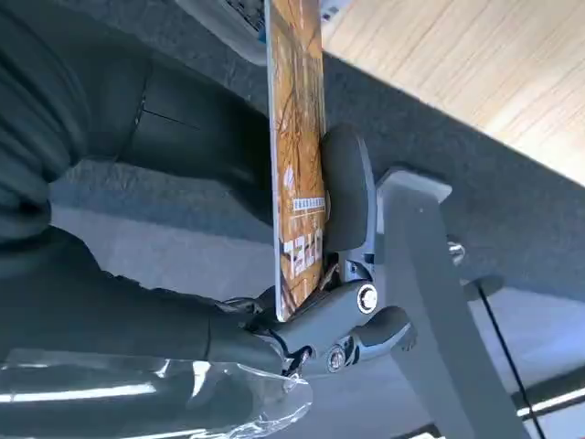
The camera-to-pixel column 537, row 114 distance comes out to 0.21 m.
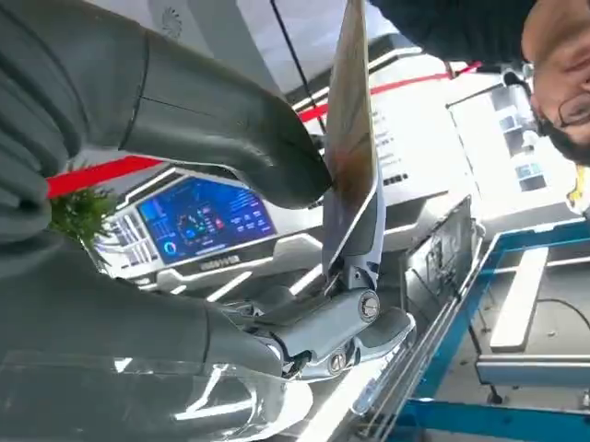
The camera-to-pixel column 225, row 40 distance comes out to 1.21 m.
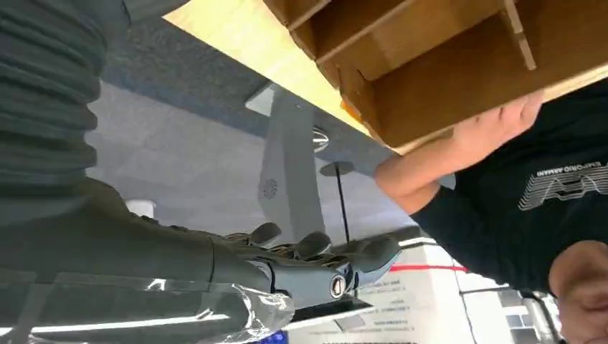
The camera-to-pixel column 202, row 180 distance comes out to 2.42 m.
